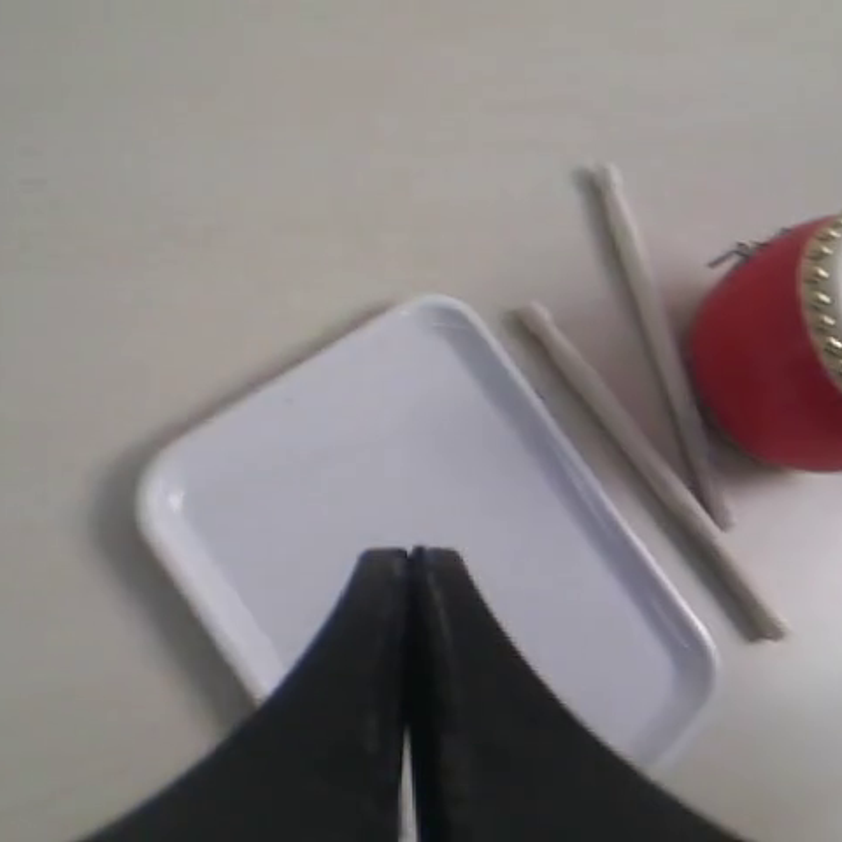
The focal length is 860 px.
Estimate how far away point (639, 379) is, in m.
0.49
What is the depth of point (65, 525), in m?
0.36
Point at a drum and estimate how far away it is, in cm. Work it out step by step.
Position in the image: (830, 346)
Opposite edges: (830, 216), (830, 469)
Apparent size = 469 - 216 = 253 px
Physical size: about 12.8 cm
Depth = focal length * physical size / apparent size = 860 * 12.8 / 253 = 43.5 cm
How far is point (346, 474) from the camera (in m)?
0.41
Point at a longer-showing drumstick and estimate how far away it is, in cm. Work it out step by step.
Position in the image: (760, 623)
Opposite edges: (532, 304), (772, 639)
Apparent size = sqrt((772 - 532)^2 + (639 - 304)^2) = 412 px
Physical size: about 21.9 cm
Depth = focal length * physical size / apparent size = 860 * 21.9 / 412 = 45.7 cm
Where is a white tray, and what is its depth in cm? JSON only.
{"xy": [406, 437], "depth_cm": 42.5}
